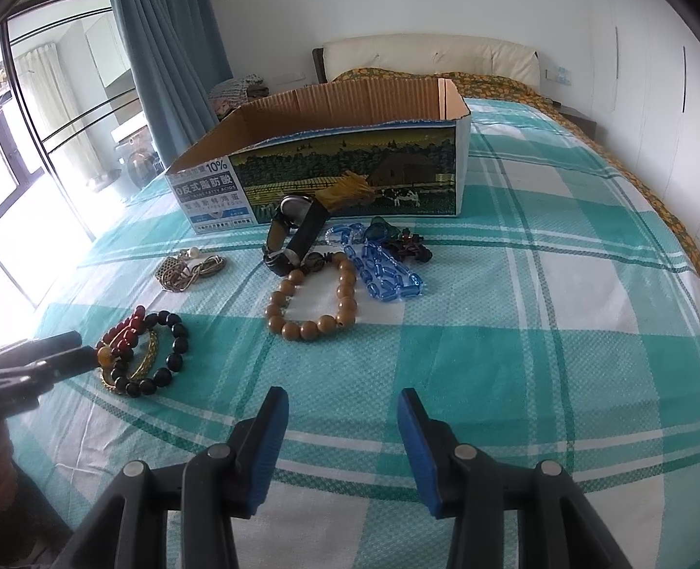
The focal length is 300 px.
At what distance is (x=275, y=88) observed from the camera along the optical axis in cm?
214.6

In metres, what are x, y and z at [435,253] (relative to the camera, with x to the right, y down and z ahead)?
(0.062, -0.023, 0.211)

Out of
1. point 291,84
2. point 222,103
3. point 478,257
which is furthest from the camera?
point 291,84

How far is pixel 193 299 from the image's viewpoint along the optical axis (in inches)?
8.76

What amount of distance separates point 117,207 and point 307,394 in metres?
3.199

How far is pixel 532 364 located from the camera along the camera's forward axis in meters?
0.138

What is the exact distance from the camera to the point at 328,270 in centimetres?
21.7

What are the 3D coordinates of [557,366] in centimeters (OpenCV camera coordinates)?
(11.7, 4.2, 13.3)

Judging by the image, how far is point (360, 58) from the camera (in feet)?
5.774

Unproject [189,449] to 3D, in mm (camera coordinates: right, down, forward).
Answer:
(-92, 92, 133)

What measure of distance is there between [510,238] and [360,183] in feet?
0.416

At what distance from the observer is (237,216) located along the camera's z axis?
0.901 ft

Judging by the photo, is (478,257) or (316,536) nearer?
(316,536)

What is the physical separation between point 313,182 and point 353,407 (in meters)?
0.176

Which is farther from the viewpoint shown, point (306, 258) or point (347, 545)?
point (306, 258)

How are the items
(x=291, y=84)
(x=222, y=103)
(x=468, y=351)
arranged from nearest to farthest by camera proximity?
(x=468, y=351) → (x=222, y=103) → (x=291, y=84)

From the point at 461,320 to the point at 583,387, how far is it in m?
0.086

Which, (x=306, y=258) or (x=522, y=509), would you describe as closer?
(x=522, y=509)

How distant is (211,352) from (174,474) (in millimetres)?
127

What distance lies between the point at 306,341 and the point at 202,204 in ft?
0.629

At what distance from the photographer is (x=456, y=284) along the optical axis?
188 millimetres

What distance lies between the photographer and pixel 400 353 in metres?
0.159

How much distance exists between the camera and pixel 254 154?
8.68 inches
